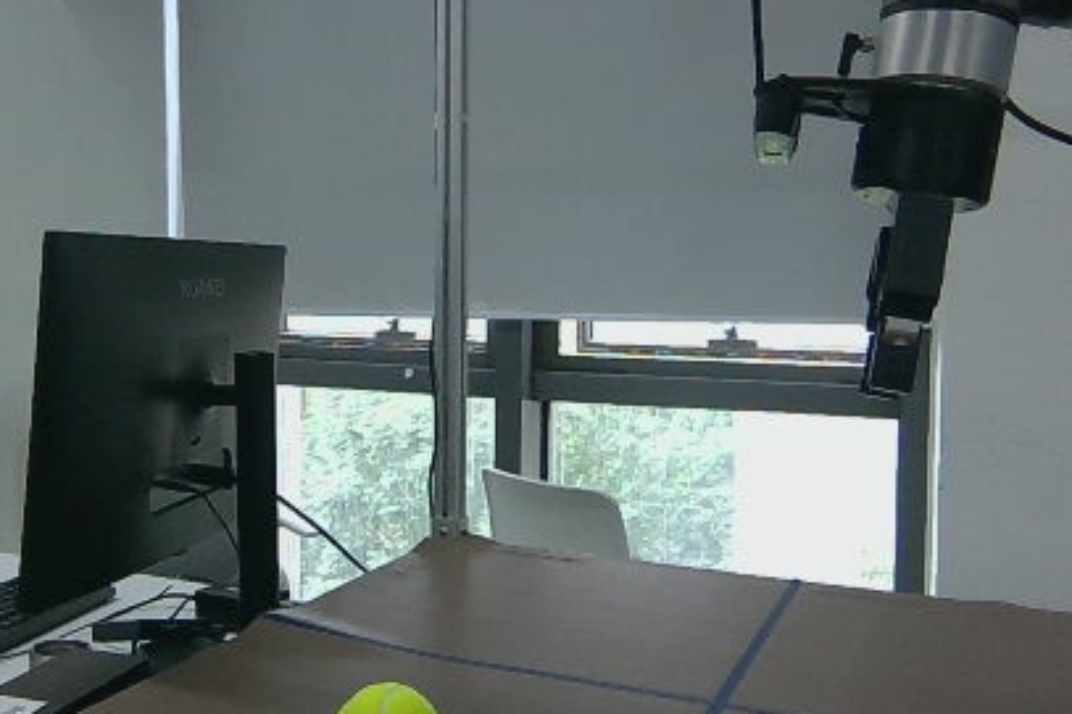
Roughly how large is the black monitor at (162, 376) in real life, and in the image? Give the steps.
Physical size ≈ 31.6 cm
Edges: (149, 569), (172, 240)
Size in the image = √((172 − 149)² + (569 − 240)²) = 330 px
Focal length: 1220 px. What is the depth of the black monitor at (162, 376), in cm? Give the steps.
Depth = focal length × physical size / size in the image = 1220 × 31.6 / 330 = 116.8 cm
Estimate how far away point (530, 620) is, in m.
1.096
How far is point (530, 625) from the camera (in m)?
1.078
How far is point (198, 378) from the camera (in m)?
1.251
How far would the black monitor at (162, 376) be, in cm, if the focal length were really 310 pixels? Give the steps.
Depth = focal length × physical size / size in the image = 310 × 31.6 / 330 = 29.7 cm
